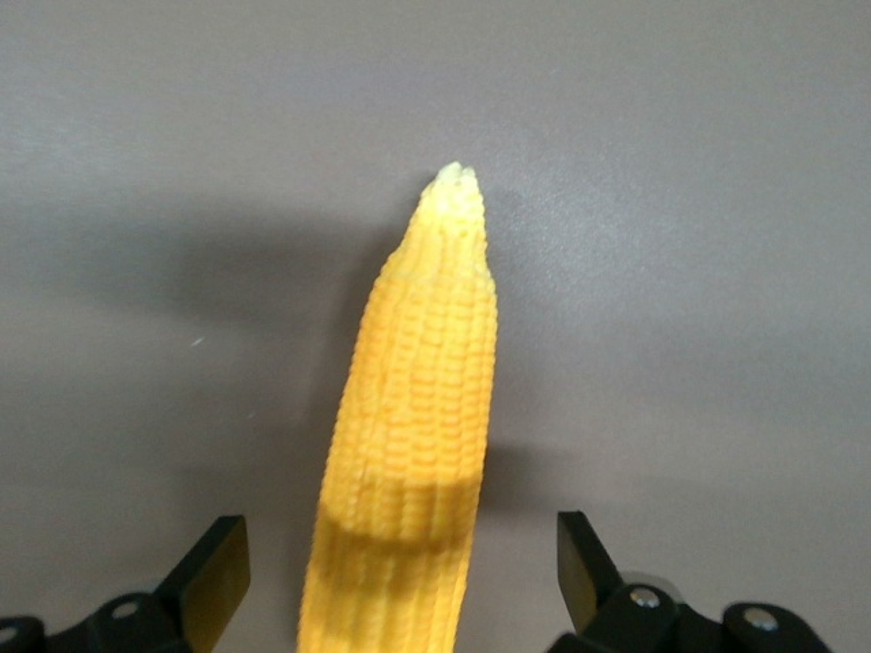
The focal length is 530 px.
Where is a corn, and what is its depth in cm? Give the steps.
Position in the image: (398, 506)
Edge pixels: (342, 402), (487, 424)
Apparent size = sqrt((487 - 342)^2 + (424 - 402)^2) = 147 px
Physical size: about 4.1 cm
Depth = focal length * physical size / apparent size = 530 * 4.1 / 147 = 14.8 cm
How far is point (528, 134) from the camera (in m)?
0.169
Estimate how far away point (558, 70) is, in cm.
16.6
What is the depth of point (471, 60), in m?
0.165
